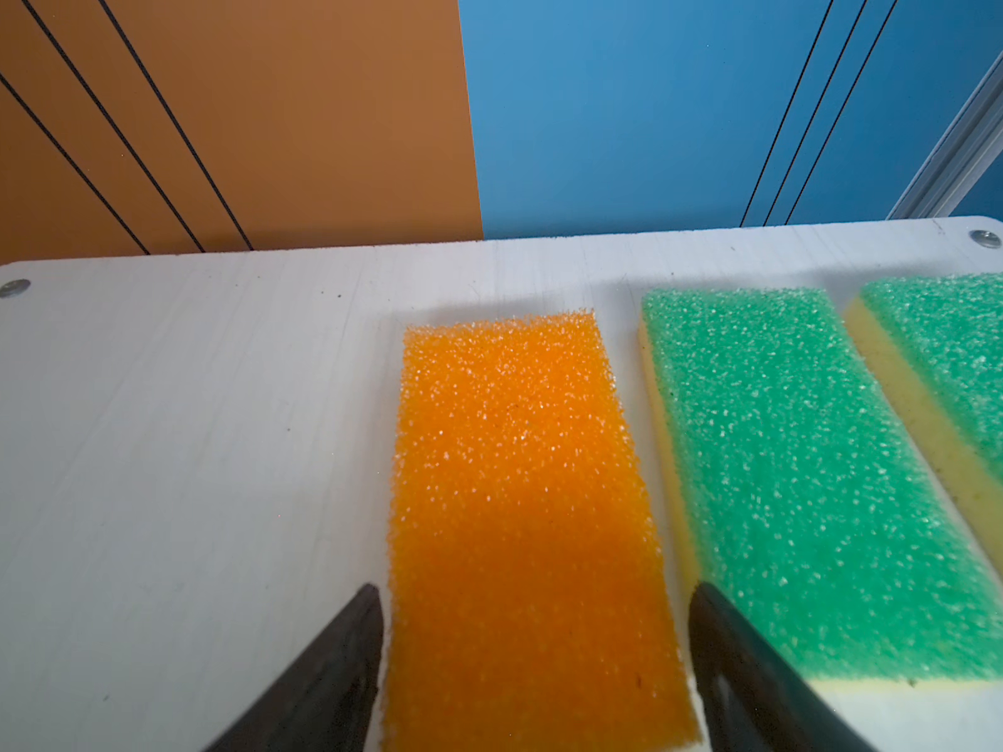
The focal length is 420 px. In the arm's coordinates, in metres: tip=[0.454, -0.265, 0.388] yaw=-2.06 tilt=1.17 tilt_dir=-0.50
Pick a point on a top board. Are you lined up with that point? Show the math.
Top board: pixel (178, 423)
Going straight down, the gripper lands at: (532, 632)
Error right in the picture ≈ -0.125 m
Error up in the picture ≈ 0.061 m
Picture right, in the arm's axes = (cos(yaw), sin(yaw)) = (cos(-2.06), sin(-2.06)) = (-0.470, -0.883)
Picture up, in the arm's axes = (-sin(yaw), cos(yaw)) = (0.883, -0.470)
Move = error right * picture right + error up * picture up = -0.125 * (-0.470, -0.883) + 0.061 * (0.883, -0.470) = (0.113, 0.082) m
New position = tip + move = (0.454, -0.265) + (0.113, 0.082) = (0.567, -0.183) m
Length of the move = sqrt(0.113^2 + 0.082^2) = 0.140 m
Lined up (within 0.02 m)? 0.140 >= 0.02, so no
